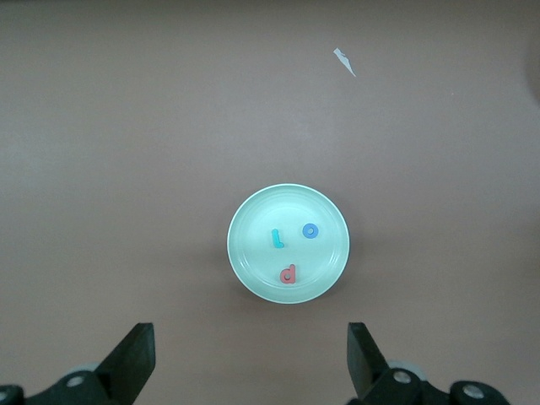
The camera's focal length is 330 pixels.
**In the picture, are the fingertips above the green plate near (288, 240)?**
No

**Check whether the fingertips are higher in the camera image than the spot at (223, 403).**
Yes

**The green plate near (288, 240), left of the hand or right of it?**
Right

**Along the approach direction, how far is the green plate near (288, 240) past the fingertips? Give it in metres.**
0.383 m

